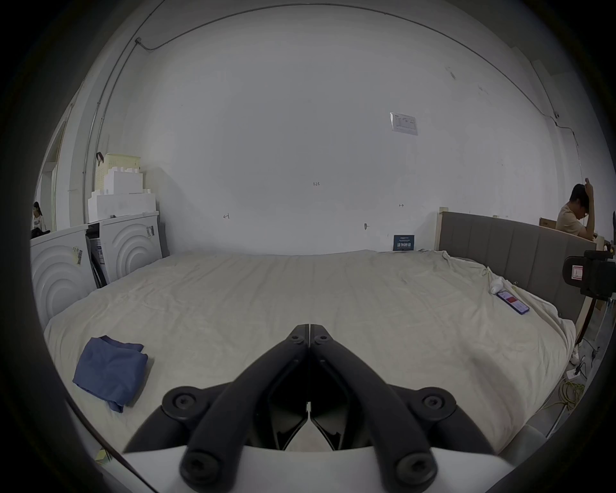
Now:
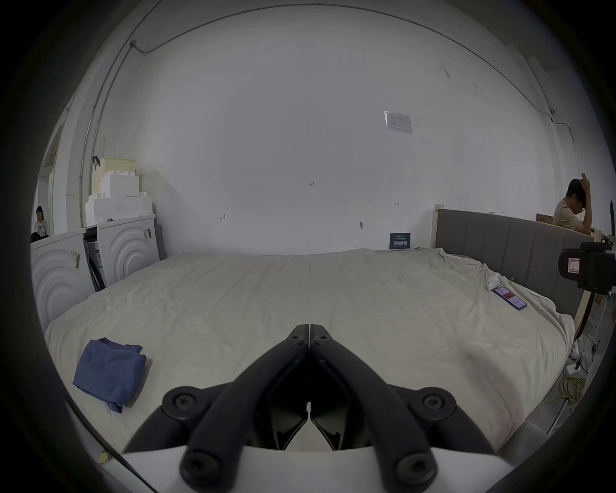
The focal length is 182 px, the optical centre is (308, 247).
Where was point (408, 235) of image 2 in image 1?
[412, 237]
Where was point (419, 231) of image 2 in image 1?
[423, 233]
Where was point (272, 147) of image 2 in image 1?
[277, 147]
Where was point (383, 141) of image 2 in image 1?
[388, 142]
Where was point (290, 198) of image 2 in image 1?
[294, 198]
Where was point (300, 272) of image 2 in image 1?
[304, 272]
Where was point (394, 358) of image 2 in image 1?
[398, 360]
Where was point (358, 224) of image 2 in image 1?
[361, 225]
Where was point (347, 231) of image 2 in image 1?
[351, 232]
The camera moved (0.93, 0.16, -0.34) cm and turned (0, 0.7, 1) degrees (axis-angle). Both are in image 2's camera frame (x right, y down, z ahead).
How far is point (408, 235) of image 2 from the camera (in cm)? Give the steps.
In image 1: (412, 237)
Lens distortion: too large to triangulate
Estimated depth ≈ 123.0 cm
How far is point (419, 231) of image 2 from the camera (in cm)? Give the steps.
In image 1: (423, 233)
Lens distortion: too large to triangulate
Estimated depth ≈ 122.2 cm
